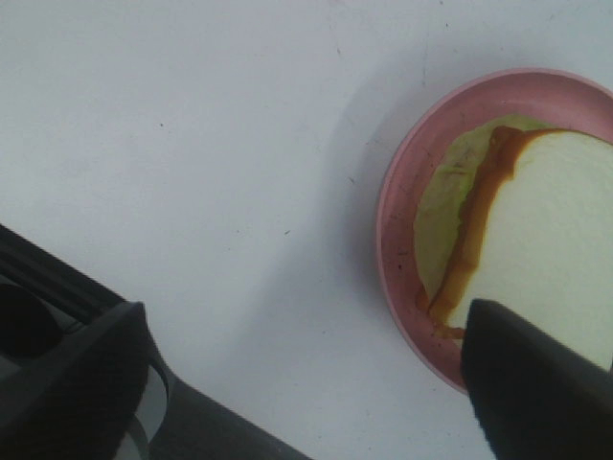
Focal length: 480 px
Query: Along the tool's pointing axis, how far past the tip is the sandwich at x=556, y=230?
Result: 15.5 cm.
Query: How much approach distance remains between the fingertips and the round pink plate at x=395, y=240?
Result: Roughly 18.5 cm ahead of the tips.
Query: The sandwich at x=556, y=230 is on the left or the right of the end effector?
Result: Right for the sandwich at x=556, y=230.
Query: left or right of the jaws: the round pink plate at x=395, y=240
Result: The round pink plate at x=395, y=240? right.
